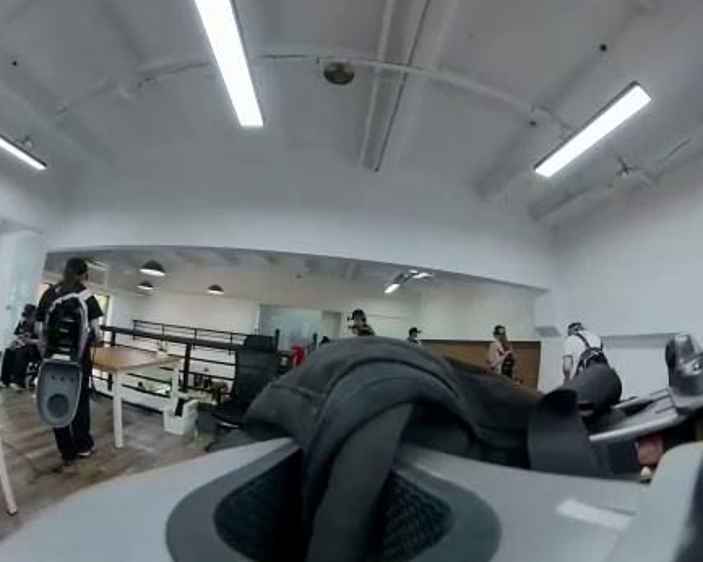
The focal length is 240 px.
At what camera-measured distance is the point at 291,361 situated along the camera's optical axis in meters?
2.636

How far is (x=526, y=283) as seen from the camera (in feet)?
10.033

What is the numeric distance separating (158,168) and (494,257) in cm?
488.2

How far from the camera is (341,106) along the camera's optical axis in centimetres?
243.8

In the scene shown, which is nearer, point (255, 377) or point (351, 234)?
point (255, 377)

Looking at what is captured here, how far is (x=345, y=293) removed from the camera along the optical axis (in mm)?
4902

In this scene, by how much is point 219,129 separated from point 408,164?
8.204 feet

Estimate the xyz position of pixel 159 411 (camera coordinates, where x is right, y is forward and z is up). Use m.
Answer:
(-2.301, 2.166, -1.506)

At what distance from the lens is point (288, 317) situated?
185.44 inches

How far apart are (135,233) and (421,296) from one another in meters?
5.048

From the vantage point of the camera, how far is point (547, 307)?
3.093 metres

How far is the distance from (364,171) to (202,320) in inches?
160.97

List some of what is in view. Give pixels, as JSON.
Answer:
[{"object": "padded shoulder strap", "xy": [354, 468]}]

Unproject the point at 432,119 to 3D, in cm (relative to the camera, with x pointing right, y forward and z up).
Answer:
(88.8, 244.4, 177.8)

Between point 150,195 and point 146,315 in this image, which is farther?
point 146,315

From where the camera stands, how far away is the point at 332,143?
298.3cm

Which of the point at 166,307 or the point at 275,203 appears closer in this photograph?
the point at 275,203

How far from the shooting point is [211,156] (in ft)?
9.800
